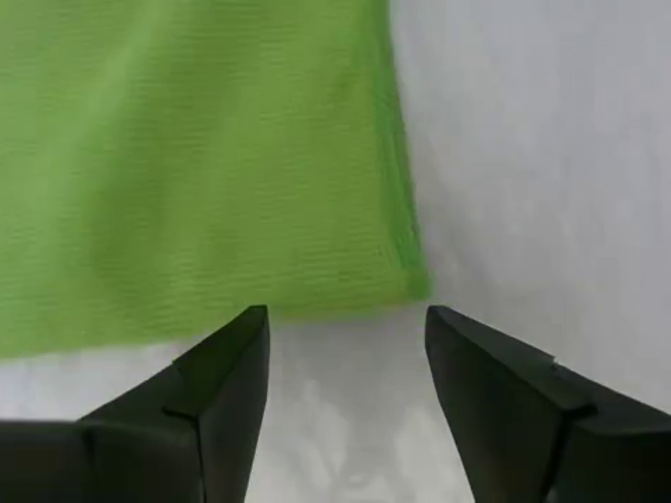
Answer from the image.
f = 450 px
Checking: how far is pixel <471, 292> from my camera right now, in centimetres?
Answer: 12.3 centimetres or so.
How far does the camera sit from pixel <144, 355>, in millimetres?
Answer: Around 124 millimetres.
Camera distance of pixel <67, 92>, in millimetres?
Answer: The depth is 122 millimetres.
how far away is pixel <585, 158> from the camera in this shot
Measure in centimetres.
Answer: Estimated at 12.1 centimetres.
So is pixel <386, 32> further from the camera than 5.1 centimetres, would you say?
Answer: Yes
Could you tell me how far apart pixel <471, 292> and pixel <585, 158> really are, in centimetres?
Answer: The distance is about 4.5 centimetres.
